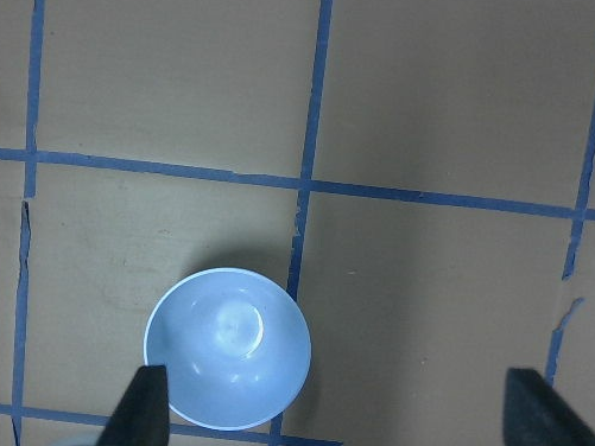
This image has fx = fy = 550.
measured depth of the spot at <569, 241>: 49.8 cm
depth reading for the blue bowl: 49.8 cm
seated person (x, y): Not in view
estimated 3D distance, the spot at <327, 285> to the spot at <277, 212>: 8.0 cm
